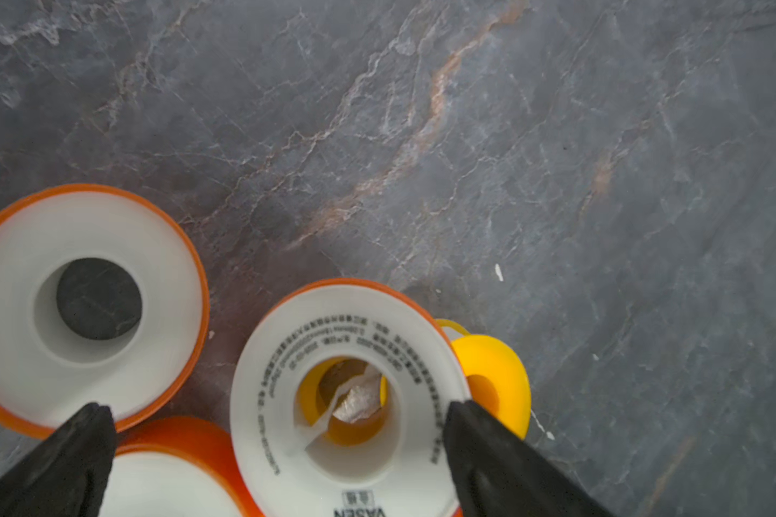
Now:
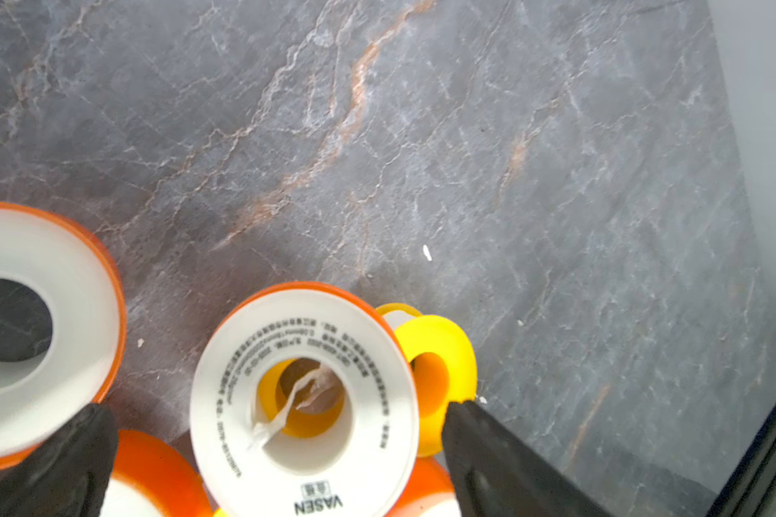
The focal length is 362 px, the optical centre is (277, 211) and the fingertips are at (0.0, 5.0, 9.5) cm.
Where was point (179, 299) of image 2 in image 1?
[250, 295]
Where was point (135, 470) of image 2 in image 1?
[209, 457]
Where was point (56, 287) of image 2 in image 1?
[146, 271]
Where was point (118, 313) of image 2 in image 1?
[202, 302]
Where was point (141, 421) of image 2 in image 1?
[206, 412]
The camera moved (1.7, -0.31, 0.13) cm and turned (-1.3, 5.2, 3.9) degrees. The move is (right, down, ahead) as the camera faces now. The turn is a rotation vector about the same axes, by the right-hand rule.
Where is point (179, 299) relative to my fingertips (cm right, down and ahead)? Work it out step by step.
In image 1: (250, 295)
Lens distortion: small
Corrected for the turn = (250, 295) rotated by (1.3, -5.2, -3.9) degrees = (222, 290)
Disparity in x = 222 - 179 = 43 px
Pixels from centre = 222 - 277 = -55 px
Depth = (focal length * move right - pixels from centre * move ahead) / disparity = (362 * 1.7 - (-55) * 0.13) / 43 = (615.4 - (-7.15)) / 43 = 622.55 / 43 = 14.5 cm
Right of the camera ≈ -3.9 cm
Down from the camera ≈ 3.3 cm
Offset = (right, down, depth) - fingertips = (-3.9, 3.3, 14.5) - (0.0, 5.0, 9.5) = (-3.9, -1.7, 5.0) cm
Between the fingers? no
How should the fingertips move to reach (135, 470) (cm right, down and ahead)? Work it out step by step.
In image 1: (209, 457)
Lens distortion: small
Corrected for the turn = (209, 457) rotated by (1.3, -5.2, -3.9) degrees = (193, 455)
Disparity in x = 193 - 135 = 58 px
Pixels from centre = 193 - 277 = -84 px
Depth = (focal length * move right - pixels from centre * move ahead) / disparity = (362 * 1.7 - (-84) * 0.13) / 58 = (615.4 - (-10.92)) / 58 = 626.32 / 58 = 10.8 cm
Right of the camera ≈ -4.2 cm
Down from the camera ≈ 7.2 cm
Offset = (right, down, depth) - fingertips = (-4.2, 7.2, 10.8) - (0.0, 5.0, 9.5) = (-4.2, 2.2, 1.3) cm
Between the fingers? no
